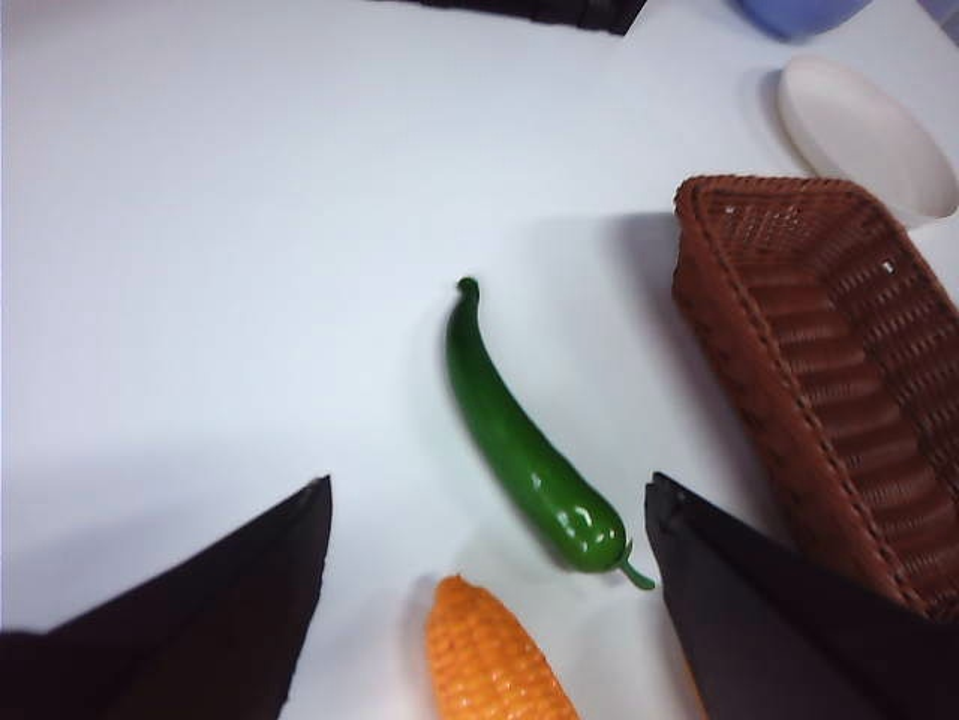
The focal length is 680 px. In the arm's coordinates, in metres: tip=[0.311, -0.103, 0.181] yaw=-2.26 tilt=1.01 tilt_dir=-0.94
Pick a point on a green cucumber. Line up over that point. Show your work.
Green cucumber: pixel (525, 443)
Spot straight below the gripper: (332, 660)
Error right in the picture ≈ 0.064 m
Error up in the picture ≈ 0.084 m
Picture right, in the arm's axes = (cos(yaw), sin(yaw)) = (cos(-2.26), sin(-2.26)) = (-0.636, -0.772)
Picture up, in the arm's axes = (-sin(yaw), cos(yaw)) = (0.772, -0.636)
Move = error right × picture right + error up × picture up = 0.064 × (-0.636, -0.772) + 0.084 × (0.772, -0.636) = (0.024, -0.103) m
New position = tip + move = (0.311, -0.103) + (0.024, -0.103) = (0.335, -0.206) m
Length of the move = √(0.024² + (-0.103)²) = 0.106 m
Already lined up (within 0.02 m)? 0.106 ≥ 0.02, so no
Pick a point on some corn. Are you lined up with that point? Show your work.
Corn: pixel (489, 660)
Spot straight below the gripper: (332, 660)
Error right in the picture ≈ 0.044 m
Error up in the picture ≈ -0.006 m
Picture right, in the arm's axes = (cos(yaw), sin(yaw)) = (cos(-2.26), sin(-2.26)) = (-0.636, -0.772)
Picture up, in the arm's axes = (-sin(yaw), cos(yaw)) = (0.772, -0.636)
Move = error right × picture right + error up × picture up = 0.044 × (-0.636, -0.772) + (-0.006) × (0.772, -0.636) = (-0.033, -0.030) m
New position = tip + move = (0.311, -0.103) + (-0.033, -0.030) = (0.278, -0.133) m
Length of the move = √((-0.033)² + (-0.030)²) = 0.045 m
Lined up (within 0.02 m)? 0.045 ≥ 0.02, so no
